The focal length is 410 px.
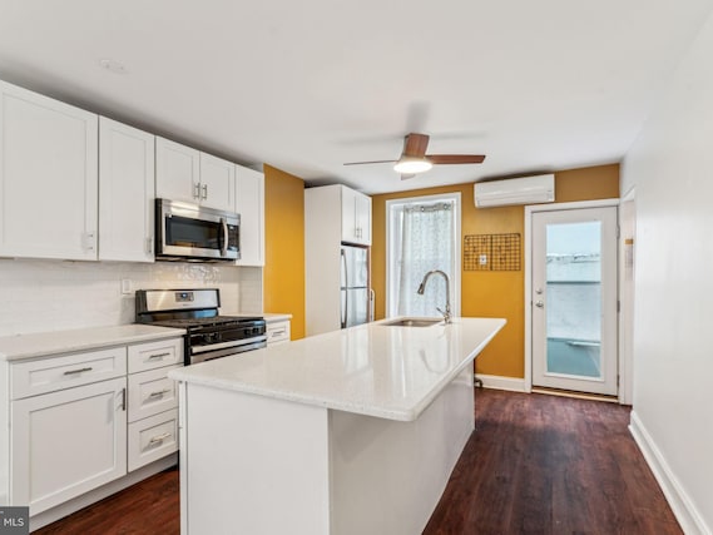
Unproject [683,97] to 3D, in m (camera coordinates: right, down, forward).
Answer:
(1.66, -0.87, 2.15)

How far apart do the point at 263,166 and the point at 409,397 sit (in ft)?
10.6

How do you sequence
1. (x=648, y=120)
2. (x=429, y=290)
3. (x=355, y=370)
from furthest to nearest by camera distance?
(x=429, y=290) → (x=648, y=120) → (x=355, y=370)

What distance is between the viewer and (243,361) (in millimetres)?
1607

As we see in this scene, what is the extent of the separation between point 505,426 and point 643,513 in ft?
4.15

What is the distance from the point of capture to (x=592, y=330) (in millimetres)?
4245

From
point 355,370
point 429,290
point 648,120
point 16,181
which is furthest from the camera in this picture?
point 429,290

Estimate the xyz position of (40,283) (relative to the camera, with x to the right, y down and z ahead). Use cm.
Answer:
(-189, 10, 240)

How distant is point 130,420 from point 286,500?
151 cm

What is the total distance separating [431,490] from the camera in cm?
212

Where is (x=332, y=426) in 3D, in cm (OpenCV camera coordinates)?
(-7, 47, 120)

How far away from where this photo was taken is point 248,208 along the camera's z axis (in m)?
3.62

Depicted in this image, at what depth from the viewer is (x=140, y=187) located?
2.69 meters

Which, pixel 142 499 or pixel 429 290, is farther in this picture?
pixel 429 290

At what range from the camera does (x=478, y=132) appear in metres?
3.16

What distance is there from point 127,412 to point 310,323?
229cm

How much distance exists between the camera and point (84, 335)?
2.36 metres

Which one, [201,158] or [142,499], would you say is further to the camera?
[201,158]

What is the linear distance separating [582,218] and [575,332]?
3.83 ft

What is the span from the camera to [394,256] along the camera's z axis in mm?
5331

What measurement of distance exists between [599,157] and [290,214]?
3.01 meters

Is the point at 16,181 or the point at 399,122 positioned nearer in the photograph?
the point at 16,181

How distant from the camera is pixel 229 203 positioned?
3408 mm
